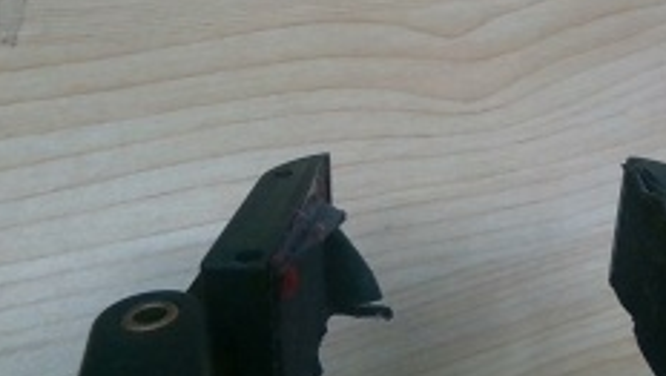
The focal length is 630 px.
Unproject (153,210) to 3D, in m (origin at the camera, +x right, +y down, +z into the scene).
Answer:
(-0.041, 0.005, 0.153)

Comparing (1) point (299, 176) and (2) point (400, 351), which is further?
(2) point (400, 351)

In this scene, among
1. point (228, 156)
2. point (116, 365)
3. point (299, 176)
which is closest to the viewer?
point (116, 365)

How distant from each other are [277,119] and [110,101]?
4.3cm

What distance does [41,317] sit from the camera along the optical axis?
0.456 feet

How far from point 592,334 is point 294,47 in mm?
112

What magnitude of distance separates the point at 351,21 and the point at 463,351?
0.104m

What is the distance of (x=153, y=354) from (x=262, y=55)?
12.5 centimetres

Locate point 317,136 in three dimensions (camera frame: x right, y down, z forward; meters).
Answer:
(-0.003, -0.014, 0.166)

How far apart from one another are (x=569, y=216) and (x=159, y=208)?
10.1 cm

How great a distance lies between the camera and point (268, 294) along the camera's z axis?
0.247ft

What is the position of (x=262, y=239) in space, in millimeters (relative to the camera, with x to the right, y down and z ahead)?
(-9, 7, 82)

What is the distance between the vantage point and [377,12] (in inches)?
7.52

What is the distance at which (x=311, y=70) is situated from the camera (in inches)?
7.00

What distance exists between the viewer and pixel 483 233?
0.151m

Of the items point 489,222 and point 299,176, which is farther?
point 489,222

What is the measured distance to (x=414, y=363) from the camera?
13.4cm

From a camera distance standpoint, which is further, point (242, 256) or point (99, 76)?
point (99, 76)

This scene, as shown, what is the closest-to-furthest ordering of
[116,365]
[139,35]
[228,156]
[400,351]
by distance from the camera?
1. [116,365]
2. [400,351]
3. [228,156]
4. [139,35]

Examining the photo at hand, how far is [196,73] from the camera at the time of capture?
0.578ft

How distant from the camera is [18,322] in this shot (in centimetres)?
13.8

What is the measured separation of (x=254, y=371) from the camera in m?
0.078
